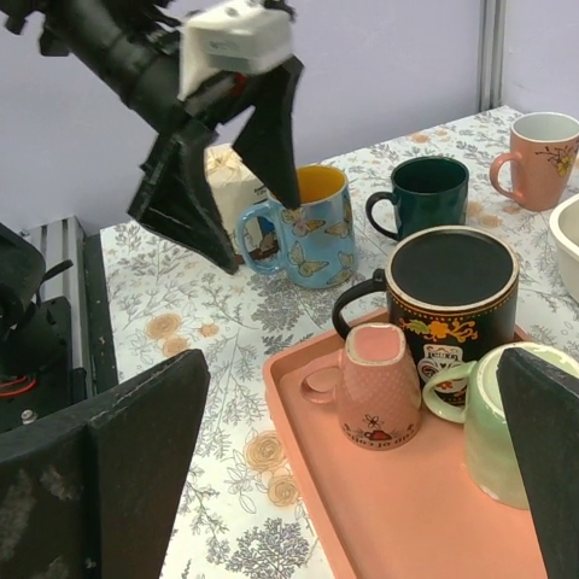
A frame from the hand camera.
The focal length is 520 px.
Is the dark green mug @ (426, 196) past the 30 cm mark from the gripper's fingertips when measured in a straight line? (Y/N)
Answer:
Y
For the small pink mug @ (376, 392) to reach the blue butterfly mug @ (316, 258), which depth direction relative to the camera is needed: farther or closer?
Answer:
farther
The handle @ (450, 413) remains still. In the picture, must the blue butterfly mug @ (316, 258) travel down or up to get to it?
Answer:
down
Regarding the picture, is the small pink mug @ (376, 392) down or up from the blue butterfly mug @ (316, 258)?
Answer:
down
left or right: which way does the handle go to reach the blue butterfly mug @ (316, 258)?
Answer:
left
Is the end effector positioned to the right of the small pink mug @ (376, 392)? (Y/N)
Answer:
N
Assess: does a 5 cm forward motion of the gripper take the fingertips past the handle? (Y/N)
Answer:
N
